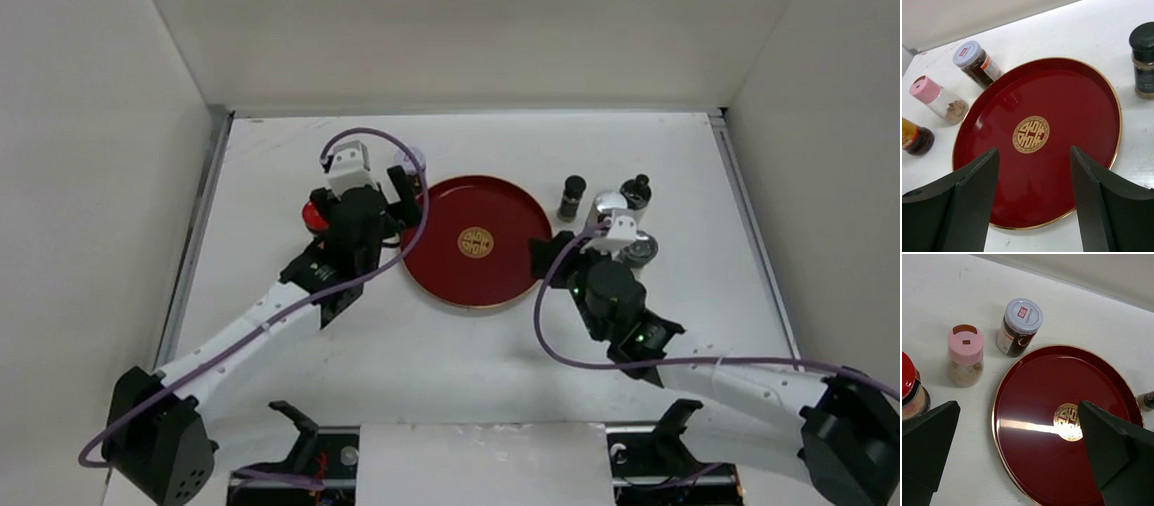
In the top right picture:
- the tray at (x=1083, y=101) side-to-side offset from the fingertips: Right 8 centimeters.
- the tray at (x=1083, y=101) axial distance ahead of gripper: 17 centimeters.
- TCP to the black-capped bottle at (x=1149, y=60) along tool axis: 13 centimeters.
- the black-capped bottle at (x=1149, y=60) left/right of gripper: Right.
